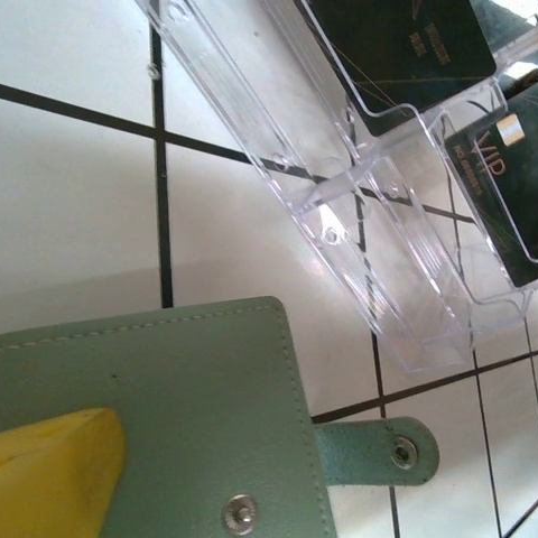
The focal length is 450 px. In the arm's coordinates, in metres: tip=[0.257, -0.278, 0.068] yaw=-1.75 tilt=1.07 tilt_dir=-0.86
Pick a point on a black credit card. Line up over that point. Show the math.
Black credit card: at (415, 53)
Where the gripper would land: (246, 427)
Offset right in the image ≈ 0.043 m
Offset up in the image ≈ 0.129 m
Image right, in the arm's axes = (cos(yaw), sin(yaw)) = (cos(-1.75), sin(-1.75)) = (-0.178, -0.984)
Image up, in the arm's axes = (-sin(yaw), cos(yaw)) = (0.984, -0.178)
Move = offset right * image right + offset up * image up = 0.043 * (-0.178, -0.984) + 0.129 * (0.984, -0.178) = (0.119, -0.065) m
New position = tip + move = (0.257, -0.278) + (0.119, -0.065) = (0.376, -0.343) m
Distance to move = sqrt(0.119^2 + (-0.065)^2) = 0.136 m
Lined up before the move (within 0.02 m)? 0.136 >= 0.02, so no
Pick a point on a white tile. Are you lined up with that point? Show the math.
White tile: at (81, 50)
Where the gripper would land: (246, 427)
Offset right in the image ≈ -0.046 m
Offset up in the image ≈ 0.102 m
Image right, in the arm's axes = (cos(yaw), sin(yaw)) = (cos(-1.75), sin(-1.75)) = (-0.178, -0.984)
Image up, in the arm's axes = (-sin(yaw), cos(yaw)) = (0.984, -0.178)
Move = offset right * image right + offset up * image up = -0.046 * (-0.178, -0.984) + 0.102 * (0.984, -0.178) = (0.109, 0.027) m
New position = tip + move = (0.257, -0.278) + (0.109, 0.027) = (0.366, -0.251) m
Distance to move = sqrt(0.109^2 + 0.027^2) = 0.112 m
Lined up (within 0.02 m)? 0.112 >= 0.02, so no
